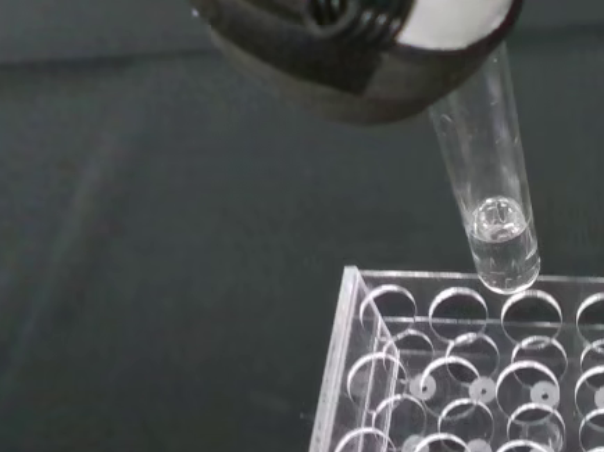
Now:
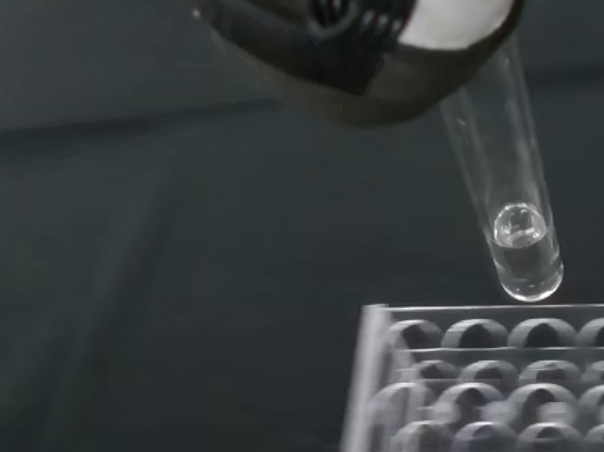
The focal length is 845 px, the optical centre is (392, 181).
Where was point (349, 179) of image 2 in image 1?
[334, 137]
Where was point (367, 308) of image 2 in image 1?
[347, 270]
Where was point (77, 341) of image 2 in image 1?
[35, 293]
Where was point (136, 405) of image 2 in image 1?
[95, 363]
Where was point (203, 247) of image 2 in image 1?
[175, 201]
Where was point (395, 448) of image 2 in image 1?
[370, 421]
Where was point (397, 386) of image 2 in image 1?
[377, 355]
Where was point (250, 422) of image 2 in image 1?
[216, 386]
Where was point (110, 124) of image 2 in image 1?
[83, 66]
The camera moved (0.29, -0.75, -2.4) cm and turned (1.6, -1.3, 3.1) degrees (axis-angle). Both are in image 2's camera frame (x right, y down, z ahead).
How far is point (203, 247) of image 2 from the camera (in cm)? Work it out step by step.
Match in image 1: (175, 201)
Lens distortion: small
Corrected for the turn = (175, 201) rotated by (-1.6, 1.3, -3.1) degrees = (197, 236)
Parallax in y = 236 − 247 = -11 px
Pixels from centre = 236 − 181 = 55 px
Depth = (focal length × move down − pixels from centre × move ahead) / parallax = (845 × (-0.75) − 55 × (-2.4)) / (-11) = (-633.75 − (-132)) / (-11) = -501.75 / (-11) = 45.6 cm
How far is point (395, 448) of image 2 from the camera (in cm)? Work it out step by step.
Match in image 1: (370, 421)
Lens distortion: small
Corrected for the turn = (370, 421) rotated by (-1.6, 1.3, -3.1) degrees = (403, 447)
Parallax in x = 403 − 395 = 8 px, too small to triangulate
Depth ≈ 32.1 cm
